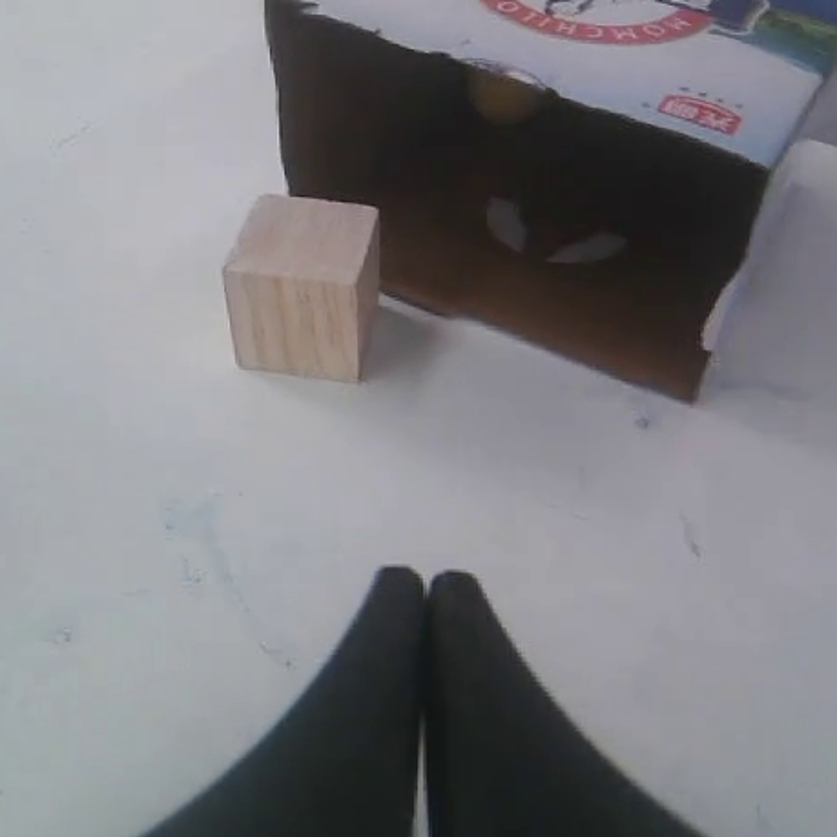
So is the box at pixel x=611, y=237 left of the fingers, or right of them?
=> right
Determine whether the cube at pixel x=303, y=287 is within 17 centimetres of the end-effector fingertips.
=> no
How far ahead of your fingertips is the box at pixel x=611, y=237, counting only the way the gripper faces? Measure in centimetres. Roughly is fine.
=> about 40 centimetres
